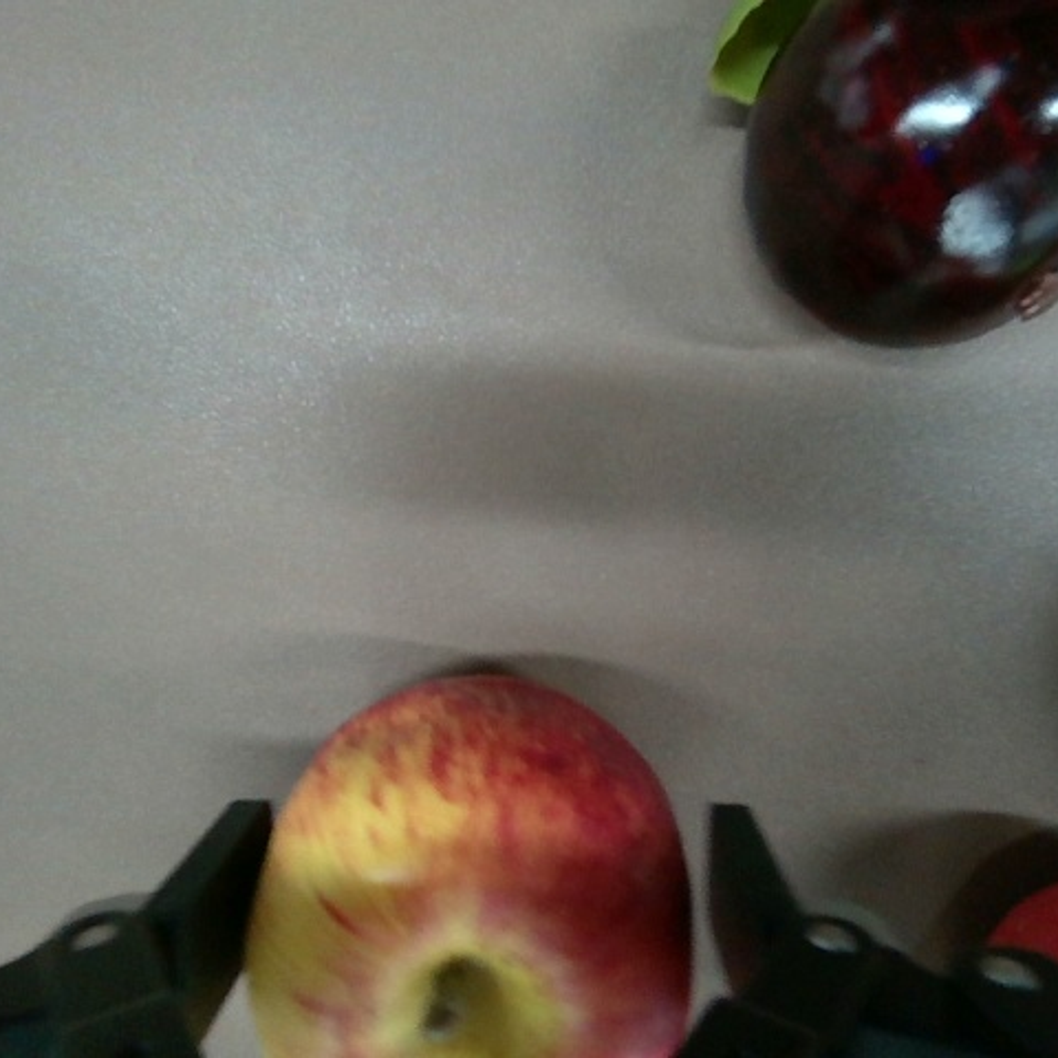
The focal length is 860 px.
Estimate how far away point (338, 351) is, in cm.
16.9
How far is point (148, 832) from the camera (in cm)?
18.7
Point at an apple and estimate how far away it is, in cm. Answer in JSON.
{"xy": [472, 849], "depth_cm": 11.8}
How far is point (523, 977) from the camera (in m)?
0.119
